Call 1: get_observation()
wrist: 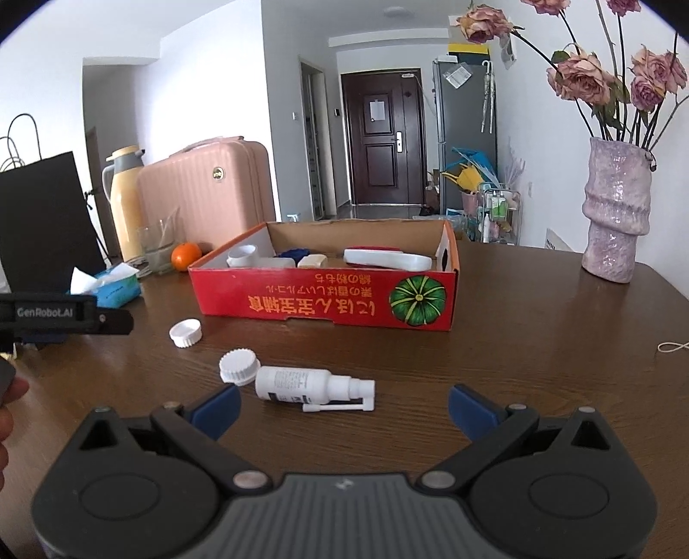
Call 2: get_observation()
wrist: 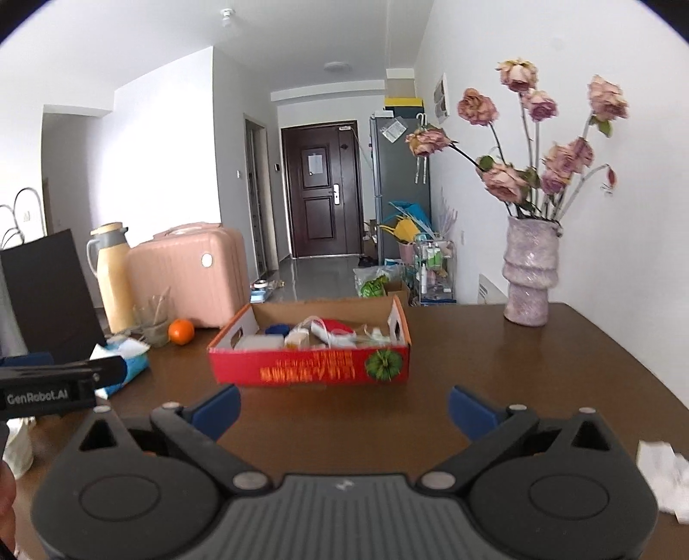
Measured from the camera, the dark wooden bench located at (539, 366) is 0.509 metres away.
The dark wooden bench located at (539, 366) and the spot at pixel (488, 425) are 0.521 metres apart.
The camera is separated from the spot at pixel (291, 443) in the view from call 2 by 0.397 metres.
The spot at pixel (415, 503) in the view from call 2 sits 0.049 metres from the camera.
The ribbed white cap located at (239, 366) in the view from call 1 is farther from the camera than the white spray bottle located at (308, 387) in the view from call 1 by 0.039 metres.
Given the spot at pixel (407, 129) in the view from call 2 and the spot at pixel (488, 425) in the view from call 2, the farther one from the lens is the spot at pixel (407, 129) in the view from call 2.
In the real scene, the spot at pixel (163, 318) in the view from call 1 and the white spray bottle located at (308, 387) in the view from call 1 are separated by 0.306 metres, point to point.
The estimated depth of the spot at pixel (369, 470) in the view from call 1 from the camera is 0.203 metres.
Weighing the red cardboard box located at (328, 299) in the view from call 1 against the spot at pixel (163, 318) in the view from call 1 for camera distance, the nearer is the red cardboard box located at (328, 299) in the view from call 1.
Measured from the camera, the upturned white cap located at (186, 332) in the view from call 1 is 0.365 metres away.
